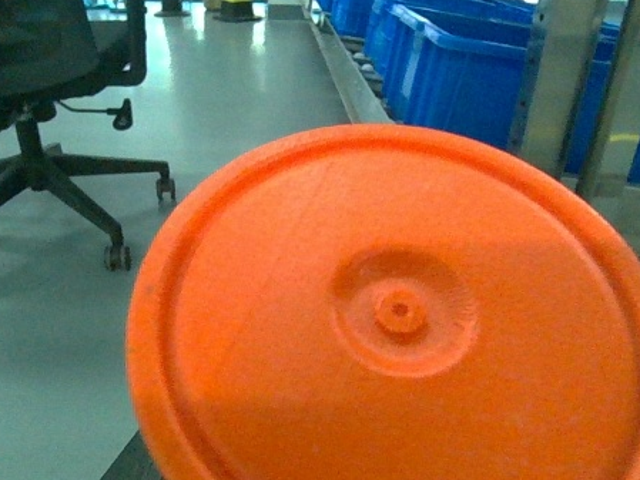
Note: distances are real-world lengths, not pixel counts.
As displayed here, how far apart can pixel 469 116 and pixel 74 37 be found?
74.1 cm

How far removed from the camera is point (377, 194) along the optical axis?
6.7 centimetres

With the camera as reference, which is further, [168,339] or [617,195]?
[617,195]

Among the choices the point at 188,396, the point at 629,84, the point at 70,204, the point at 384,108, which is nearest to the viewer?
the point at 188,396

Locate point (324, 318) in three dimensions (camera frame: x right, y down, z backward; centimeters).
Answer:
(0.0, 0.9, -6.6)

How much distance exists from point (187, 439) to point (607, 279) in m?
0.050

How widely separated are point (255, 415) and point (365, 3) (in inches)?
68.21

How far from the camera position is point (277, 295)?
6.6 cm

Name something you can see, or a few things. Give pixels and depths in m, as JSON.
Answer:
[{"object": "orange round lid", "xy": [406, 366], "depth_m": 0.066}]

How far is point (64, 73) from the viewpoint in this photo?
3.504 ft

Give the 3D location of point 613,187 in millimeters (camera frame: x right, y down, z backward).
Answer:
(358, -64, -722)

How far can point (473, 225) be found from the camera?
0.066 metres

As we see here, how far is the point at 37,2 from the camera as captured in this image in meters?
1.046

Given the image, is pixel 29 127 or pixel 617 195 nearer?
pixel 617 195

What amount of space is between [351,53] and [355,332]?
150.5 centimetres

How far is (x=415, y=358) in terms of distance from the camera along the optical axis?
0.066 metres

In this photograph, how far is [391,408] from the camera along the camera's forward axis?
6.6 centimetres

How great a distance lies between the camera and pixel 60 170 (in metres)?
1.393
